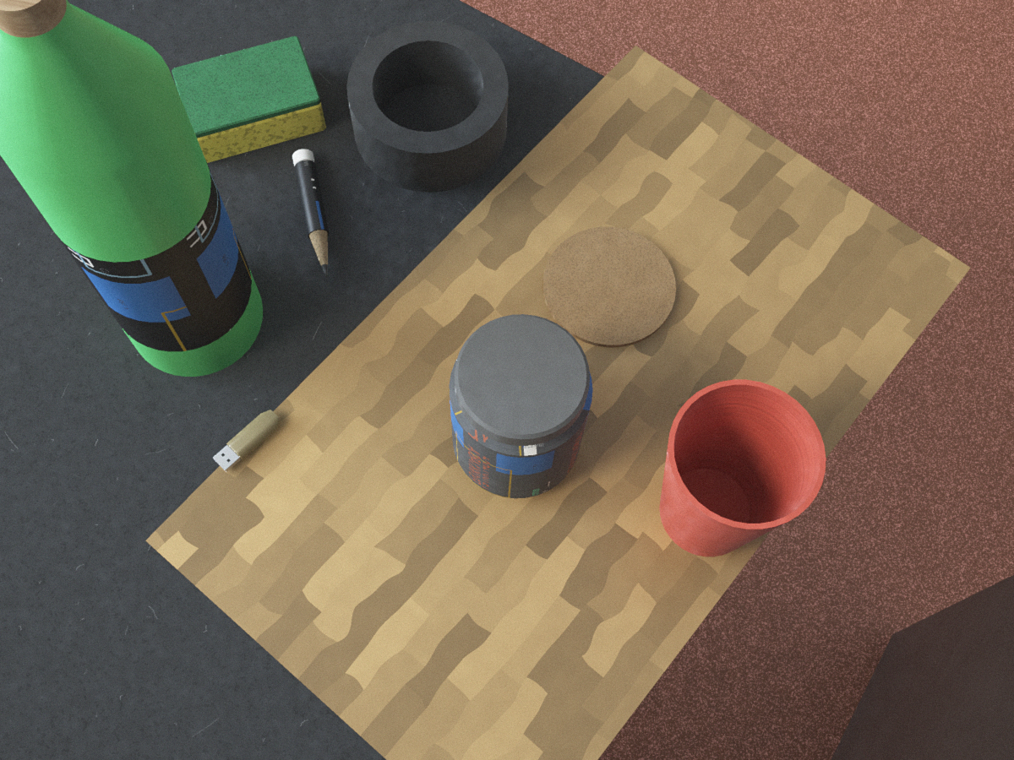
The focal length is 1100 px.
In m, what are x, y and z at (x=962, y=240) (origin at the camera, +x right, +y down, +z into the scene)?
(0.696, -0.214, 1.684)

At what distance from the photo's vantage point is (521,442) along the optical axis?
59.7cm

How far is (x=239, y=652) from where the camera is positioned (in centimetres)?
65.2

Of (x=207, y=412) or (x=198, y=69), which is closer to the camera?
(x=207, y=412)

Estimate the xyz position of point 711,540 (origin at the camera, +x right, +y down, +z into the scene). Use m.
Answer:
(0.116, 0.091, 0.623)

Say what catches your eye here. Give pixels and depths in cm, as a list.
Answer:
- cup (738, 466): 68.0 cm
- plug (248, 440): 69.1 cm

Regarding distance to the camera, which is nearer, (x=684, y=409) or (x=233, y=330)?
(x=684, y=409)

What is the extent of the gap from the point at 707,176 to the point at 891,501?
0.889m

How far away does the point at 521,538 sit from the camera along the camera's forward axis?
2.235ft

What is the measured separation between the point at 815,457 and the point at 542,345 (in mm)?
160

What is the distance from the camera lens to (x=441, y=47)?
773 millimetres

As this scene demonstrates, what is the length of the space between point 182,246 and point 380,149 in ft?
0.659

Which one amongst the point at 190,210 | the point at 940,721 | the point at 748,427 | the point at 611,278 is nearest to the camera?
the point at 190,210

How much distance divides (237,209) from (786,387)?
0.394 metres

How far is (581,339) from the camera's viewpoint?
0.731 m

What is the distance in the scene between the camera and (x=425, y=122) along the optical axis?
0.799 m

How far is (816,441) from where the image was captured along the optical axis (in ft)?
1.934

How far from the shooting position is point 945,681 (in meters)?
1.135
